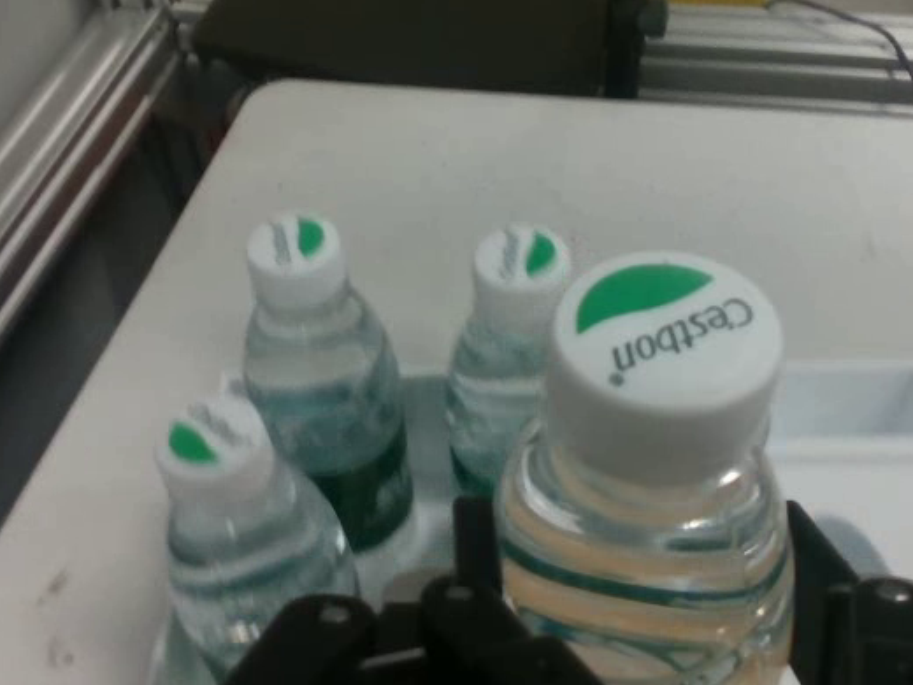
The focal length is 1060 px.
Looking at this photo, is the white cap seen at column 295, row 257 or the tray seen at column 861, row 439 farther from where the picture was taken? the tray
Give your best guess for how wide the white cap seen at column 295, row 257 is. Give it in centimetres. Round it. 3 centimetres wide.
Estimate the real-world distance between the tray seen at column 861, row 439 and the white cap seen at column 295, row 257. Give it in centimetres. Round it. I'd say 23 centimetres.
